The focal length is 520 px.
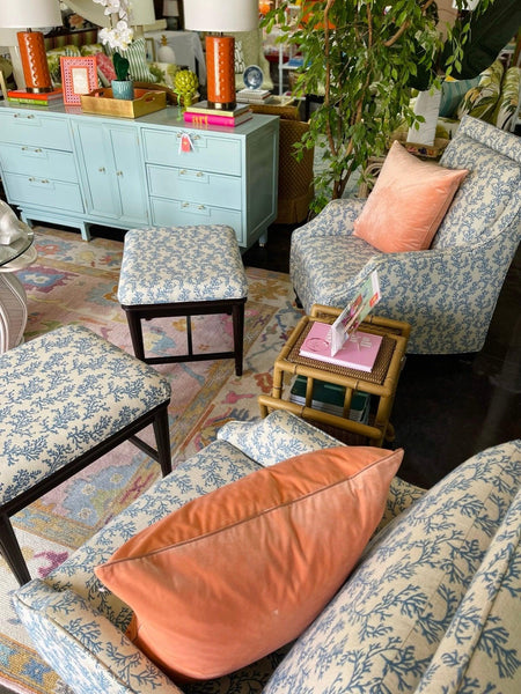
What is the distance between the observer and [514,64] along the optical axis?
18.6ft

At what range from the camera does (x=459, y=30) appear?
94.7 inches

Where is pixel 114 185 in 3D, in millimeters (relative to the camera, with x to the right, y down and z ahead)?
(-848, -935, 3018)

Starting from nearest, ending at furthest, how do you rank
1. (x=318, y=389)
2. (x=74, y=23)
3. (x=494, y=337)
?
(x=318, y=389) < (x=494, y=337) < (x=74, y=23)

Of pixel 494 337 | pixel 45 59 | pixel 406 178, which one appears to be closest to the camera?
pixel 406 178

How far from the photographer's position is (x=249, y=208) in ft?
9.14

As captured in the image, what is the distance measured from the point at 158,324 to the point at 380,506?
1.90 m

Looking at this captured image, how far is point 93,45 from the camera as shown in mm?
5363

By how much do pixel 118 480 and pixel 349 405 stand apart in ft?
2.69

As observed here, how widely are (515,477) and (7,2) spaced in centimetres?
312

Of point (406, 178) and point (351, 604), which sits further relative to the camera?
point (406, 178)

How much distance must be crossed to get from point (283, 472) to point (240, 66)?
6328mm

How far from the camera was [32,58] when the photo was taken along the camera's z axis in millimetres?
2982

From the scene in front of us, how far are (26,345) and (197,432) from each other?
68 cm

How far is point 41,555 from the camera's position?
4.98 ft

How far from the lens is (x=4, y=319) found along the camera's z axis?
208 centimetres

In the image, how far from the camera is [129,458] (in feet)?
5.98

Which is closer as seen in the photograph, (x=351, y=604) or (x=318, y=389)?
(x=351, y=604)

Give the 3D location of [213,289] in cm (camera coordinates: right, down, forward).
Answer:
(-17, -21, 191)

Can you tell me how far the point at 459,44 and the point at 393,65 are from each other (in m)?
0.28

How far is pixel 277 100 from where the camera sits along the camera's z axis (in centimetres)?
423

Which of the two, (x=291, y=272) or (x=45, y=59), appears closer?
(x=291, y=272)

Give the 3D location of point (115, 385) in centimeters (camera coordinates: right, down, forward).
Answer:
(-39, 10, 141)
